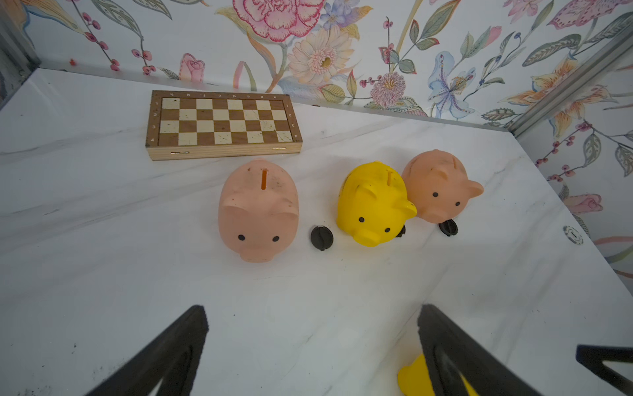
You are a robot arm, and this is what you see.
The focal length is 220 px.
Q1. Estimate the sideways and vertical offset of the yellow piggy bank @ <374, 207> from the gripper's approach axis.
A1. Right: 8 cm; down: 5 cm.

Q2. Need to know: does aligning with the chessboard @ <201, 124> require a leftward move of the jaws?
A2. Yes.

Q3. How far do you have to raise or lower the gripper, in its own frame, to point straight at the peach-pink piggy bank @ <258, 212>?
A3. Down: 3 cm.

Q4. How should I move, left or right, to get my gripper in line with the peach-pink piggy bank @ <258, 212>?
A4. Left.

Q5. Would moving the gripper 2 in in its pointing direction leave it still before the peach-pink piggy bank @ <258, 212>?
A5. Yes.

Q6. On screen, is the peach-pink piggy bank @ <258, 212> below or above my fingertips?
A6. Above.

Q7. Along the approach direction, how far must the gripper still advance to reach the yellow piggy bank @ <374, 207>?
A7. 18 cm.

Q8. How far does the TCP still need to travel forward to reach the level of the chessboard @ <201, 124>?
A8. 31 cm.

